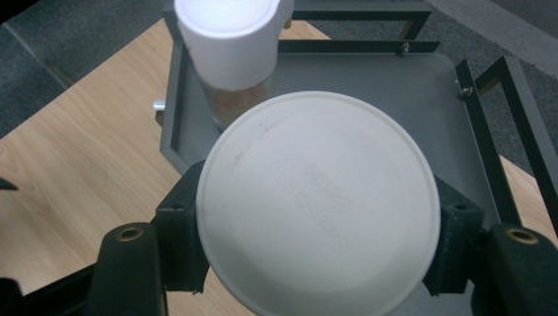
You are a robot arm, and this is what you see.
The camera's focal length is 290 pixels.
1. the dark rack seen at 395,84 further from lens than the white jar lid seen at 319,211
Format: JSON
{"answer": true}
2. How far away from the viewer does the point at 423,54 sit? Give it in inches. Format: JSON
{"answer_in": 15.2}
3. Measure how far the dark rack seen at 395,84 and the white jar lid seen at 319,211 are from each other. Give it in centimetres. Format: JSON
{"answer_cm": 34.8}
